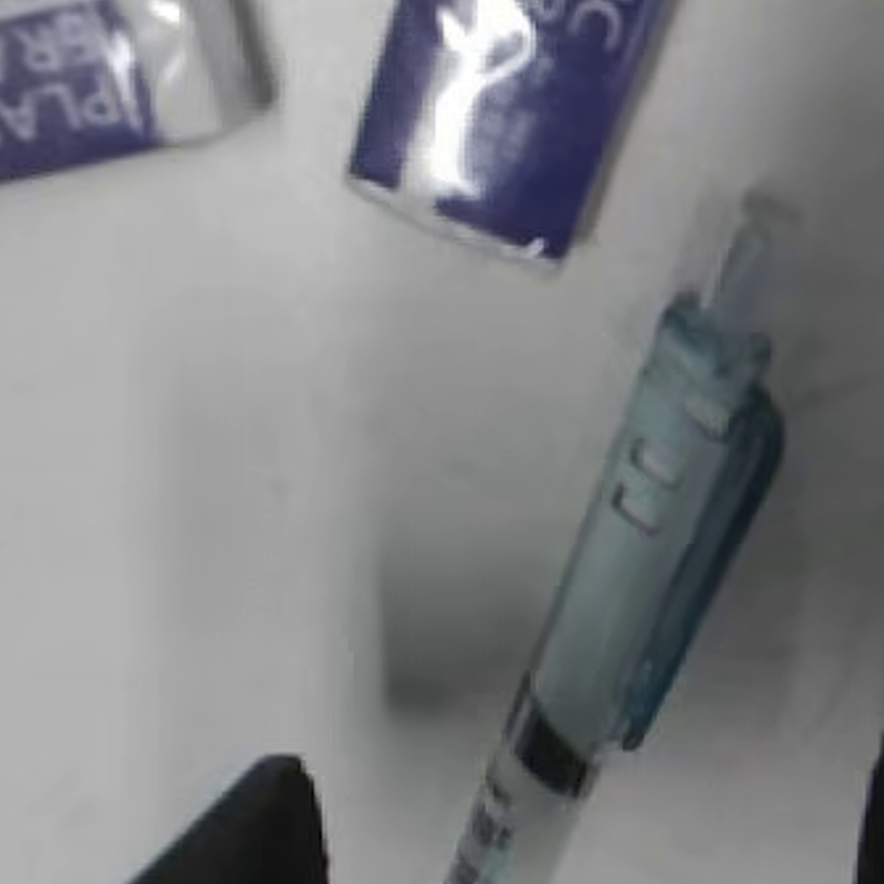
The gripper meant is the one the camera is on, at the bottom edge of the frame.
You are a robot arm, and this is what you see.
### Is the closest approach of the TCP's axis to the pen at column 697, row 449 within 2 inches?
yes

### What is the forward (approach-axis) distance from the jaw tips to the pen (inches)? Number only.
0.5

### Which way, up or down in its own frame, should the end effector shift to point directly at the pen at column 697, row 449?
up

